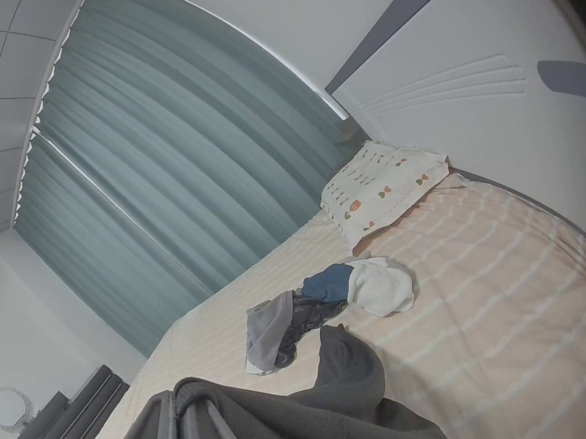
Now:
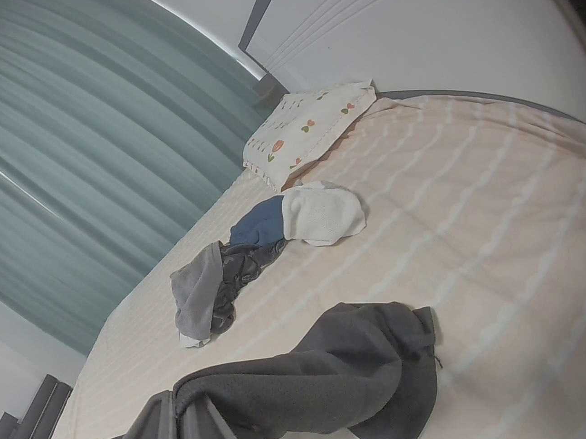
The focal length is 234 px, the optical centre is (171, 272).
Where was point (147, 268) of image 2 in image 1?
[217, 286]
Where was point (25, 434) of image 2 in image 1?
[72, 415]
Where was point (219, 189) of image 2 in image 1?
[294, 222]
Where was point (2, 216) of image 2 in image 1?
[87, 218]
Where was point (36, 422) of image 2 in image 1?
[84, 405]
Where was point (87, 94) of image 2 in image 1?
[177, 119]
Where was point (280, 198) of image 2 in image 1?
[350, 269]
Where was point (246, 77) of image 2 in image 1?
[330, 115]
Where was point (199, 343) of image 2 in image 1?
[262, 372]
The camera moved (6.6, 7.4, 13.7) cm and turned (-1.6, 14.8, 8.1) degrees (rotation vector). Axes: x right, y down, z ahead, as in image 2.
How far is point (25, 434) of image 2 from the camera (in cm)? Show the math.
In image 1: (72, 415)
Lens distortion: too large to triangulate
Estimated depth ≈ 188.8 cm
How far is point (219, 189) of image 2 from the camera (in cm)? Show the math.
In image 1: (294, 222)
Lens distortion: too large to triangulate
Estimated depth ≈ 157.4 cm
